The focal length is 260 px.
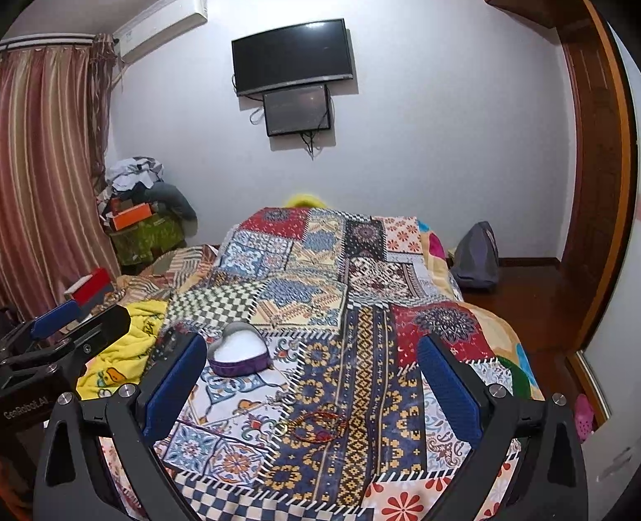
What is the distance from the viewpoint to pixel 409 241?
2.774 ft

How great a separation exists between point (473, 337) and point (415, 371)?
13.3cm

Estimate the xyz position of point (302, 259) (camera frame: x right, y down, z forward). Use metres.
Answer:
(-0.057, -0.002, 0.809)

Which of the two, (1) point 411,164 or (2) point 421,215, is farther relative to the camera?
(2) point 421,215

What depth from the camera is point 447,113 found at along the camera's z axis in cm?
124.3

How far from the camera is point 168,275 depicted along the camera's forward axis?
1086 mm

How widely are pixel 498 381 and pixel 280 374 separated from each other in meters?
0.306

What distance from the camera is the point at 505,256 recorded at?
62.53 inches

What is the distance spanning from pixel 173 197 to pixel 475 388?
1922 mm

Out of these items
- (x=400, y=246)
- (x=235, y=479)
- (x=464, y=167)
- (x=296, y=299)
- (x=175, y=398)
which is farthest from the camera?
(x=464, y=167)

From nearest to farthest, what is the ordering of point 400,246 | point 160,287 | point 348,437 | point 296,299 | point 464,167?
point 348,437, point 296,299, point 400,246, point 160,287, point 464,167

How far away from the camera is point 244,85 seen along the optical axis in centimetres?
127.5

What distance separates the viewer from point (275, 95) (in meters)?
1.290

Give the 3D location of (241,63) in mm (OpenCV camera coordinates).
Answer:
(-475, -1245, 1199)

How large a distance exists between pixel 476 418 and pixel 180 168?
2071mm

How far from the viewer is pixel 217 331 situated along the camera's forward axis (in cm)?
44.2

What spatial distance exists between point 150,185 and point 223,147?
1.906ft

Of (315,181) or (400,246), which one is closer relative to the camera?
(400,246)

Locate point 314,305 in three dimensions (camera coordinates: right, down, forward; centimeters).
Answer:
(-1.0, 8.4, 47.6)

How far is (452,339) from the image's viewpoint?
34.2 cm

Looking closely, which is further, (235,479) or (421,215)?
(421,215)

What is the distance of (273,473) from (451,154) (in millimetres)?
1701

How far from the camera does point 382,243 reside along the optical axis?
0.844 metres
